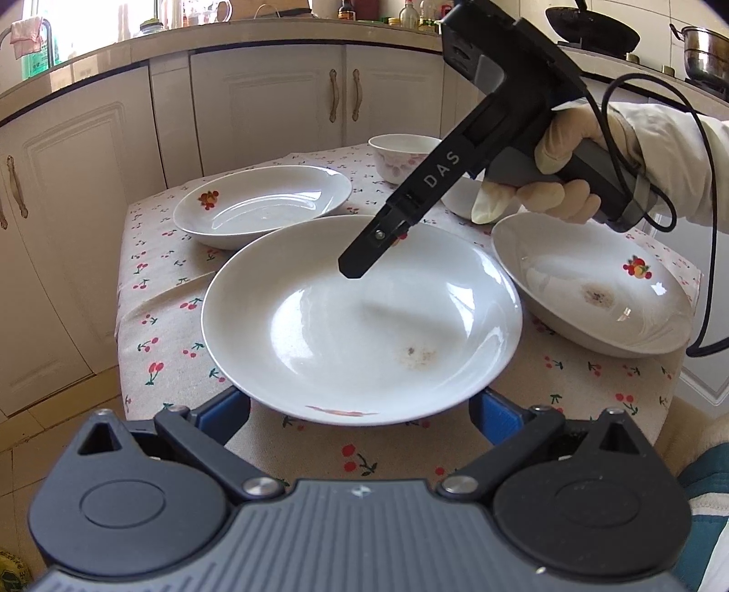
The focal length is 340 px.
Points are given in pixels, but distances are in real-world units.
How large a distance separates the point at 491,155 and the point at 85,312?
87.2cm

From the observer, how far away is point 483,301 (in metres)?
0.186

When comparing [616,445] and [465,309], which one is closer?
[616,445]

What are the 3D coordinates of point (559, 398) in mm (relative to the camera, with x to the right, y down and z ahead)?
(111, 52, 163)

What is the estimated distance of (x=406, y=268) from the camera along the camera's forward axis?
8.73 inches

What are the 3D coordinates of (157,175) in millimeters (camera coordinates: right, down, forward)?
(-438, -280, 595)

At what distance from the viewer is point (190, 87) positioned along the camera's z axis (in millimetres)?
532

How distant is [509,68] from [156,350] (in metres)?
0.261

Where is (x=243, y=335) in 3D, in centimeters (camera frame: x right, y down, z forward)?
(-6.2, 1.5, 17.1)

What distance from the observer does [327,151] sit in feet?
1.807

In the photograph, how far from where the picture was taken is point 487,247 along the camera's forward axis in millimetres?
291

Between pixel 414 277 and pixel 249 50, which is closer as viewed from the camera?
pixel 414 277

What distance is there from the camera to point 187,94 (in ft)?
1.755

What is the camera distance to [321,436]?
5.99 inches

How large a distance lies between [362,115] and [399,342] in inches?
32.51

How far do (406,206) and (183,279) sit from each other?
20.0cm

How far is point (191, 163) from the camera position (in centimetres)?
62.9

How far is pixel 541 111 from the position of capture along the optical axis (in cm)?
14.0

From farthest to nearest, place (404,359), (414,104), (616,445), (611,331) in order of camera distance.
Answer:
1. (414,104)
2. (611,331)
3. (404,359)
4. (616,445)

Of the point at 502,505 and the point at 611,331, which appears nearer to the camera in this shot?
the point at 502,505

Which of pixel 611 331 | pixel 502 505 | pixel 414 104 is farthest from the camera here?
pixel 414 104

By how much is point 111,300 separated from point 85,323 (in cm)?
9.8

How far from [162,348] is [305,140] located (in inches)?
28.53
